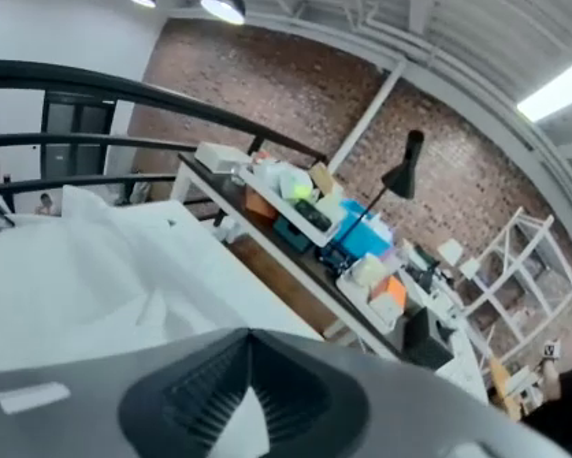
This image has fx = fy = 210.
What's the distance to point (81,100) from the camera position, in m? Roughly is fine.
3.01 metres
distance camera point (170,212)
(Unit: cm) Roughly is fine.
44 centimetres
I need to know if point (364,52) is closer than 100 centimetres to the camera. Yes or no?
No
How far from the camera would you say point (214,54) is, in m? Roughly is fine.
3.00 metres
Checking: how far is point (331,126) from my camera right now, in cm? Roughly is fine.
257 centimetres
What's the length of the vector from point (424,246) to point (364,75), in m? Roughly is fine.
2.24 metres
